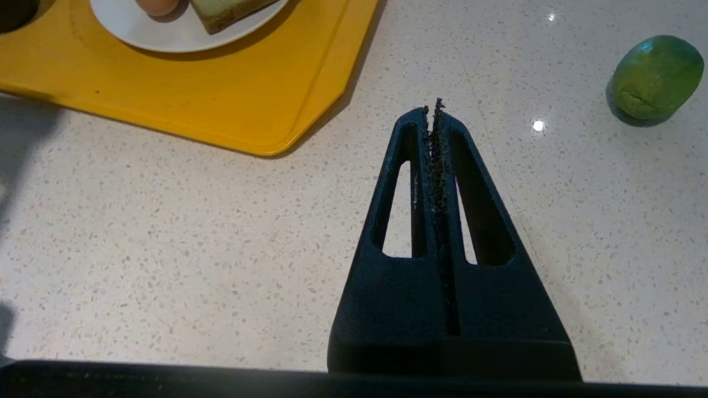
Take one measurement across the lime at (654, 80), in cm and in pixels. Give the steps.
True size ≈ 5.9 cm
Edge pixels: (627, 53), (681, 107)
Size in pixels = sqrt((681 - 627)^2 + (107 - 53)^2) = 76 px
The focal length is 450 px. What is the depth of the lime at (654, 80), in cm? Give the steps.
Distance from the camera = focal length * true size / size in pixels = 450 * 5.9 / 76 = 34.9 cm
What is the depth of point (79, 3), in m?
0.43
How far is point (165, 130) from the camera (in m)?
0.35
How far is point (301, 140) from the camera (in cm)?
36.2
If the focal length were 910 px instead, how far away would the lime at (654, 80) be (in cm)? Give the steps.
Distance from the camera = focal length * true size / size in pixels = 910 * 5.9 / 76 = 70.6 cm
